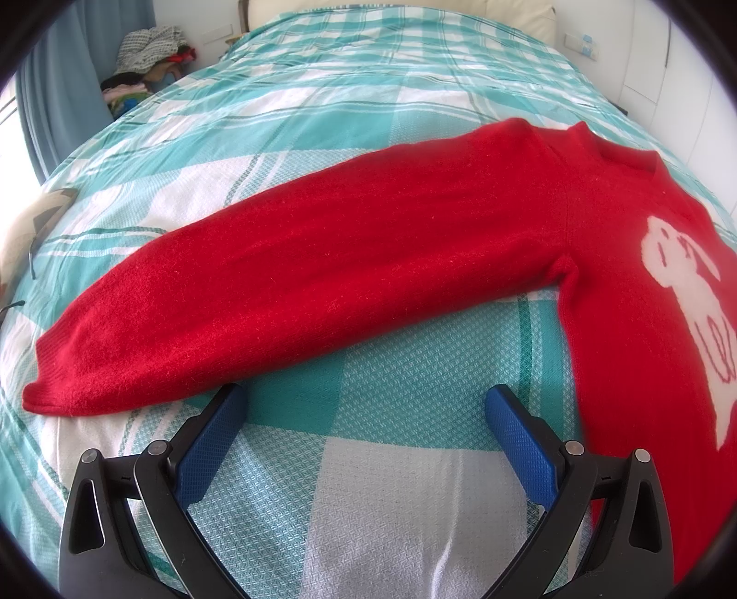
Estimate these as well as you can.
(1) Can you measure point (559,157) to point (402,518)? Use cm. Roughly is fine. Leave out the unit.
Solution: 25
(2) Please compare point (237,189) and point (403,488) and say which is nearer to the camera.
Solution: point (403,488)
(3) Estimate the camera's range to point (604,286). Use cm. Roughly is fine. Leave out the unit.
Solution: 10
(4) Range to point (327,503)? Use cm. Roughly is fine. Leave out the unit.
Solution: 7
(5) how much deeper in the frame is point (559,157) than point (402,518)
Use cm. Roughly is fine. Leave out the unit.
Solution: 10
(6) Distance, point (604,286) to point (237,189)? Use cm. Roughly is fine. Leave out the unit.
Solution: 22
(7) If you measured straight from point (327,503) to point (480,453) with a ruler, what would you get? Use cm. Roughly is fine. Leave out the unit.
Solution: 5
(8) Work out how far point (480,453) is from the camera's viewpoint. Use cm. Roughly is fine. Leave out the unit.
Solution: 8
